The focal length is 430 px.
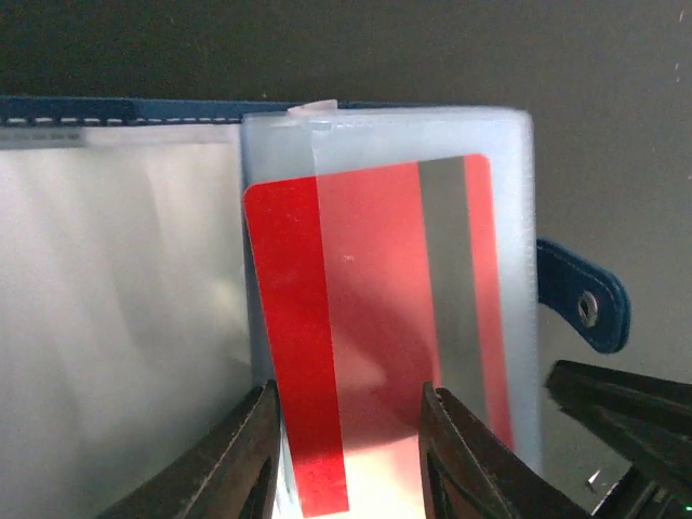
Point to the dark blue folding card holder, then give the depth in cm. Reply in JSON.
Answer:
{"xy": [380, 130], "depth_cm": 8.3}

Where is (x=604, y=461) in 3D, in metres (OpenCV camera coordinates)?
(0.145, 0.112, 0.236)

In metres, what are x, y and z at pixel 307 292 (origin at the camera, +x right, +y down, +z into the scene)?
(-0.008, 0.006, 0.082)

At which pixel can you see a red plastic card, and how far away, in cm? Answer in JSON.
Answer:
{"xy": [380, 303], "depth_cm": 8.8}

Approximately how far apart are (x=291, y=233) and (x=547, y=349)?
0.448 ft

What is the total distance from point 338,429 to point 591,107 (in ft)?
0.479

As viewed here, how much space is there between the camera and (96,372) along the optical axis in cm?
6.8

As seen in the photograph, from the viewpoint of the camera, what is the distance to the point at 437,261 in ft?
0.305

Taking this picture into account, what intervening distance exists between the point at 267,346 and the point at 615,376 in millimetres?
97

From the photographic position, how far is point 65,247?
6.4 cm

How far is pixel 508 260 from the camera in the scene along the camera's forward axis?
0.103 m

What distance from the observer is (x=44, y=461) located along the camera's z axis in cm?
6.8

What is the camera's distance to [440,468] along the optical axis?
7.6 cm

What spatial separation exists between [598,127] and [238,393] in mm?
161

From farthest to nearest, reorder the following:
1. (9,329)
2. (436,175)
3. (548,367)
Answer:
(548,367) > (436,175) > (9,329)

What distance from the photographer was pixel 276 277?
0.260 feet

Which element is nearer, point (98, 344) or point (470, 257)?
point (98, 344)

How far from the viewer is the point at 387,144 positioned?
0.276 ft
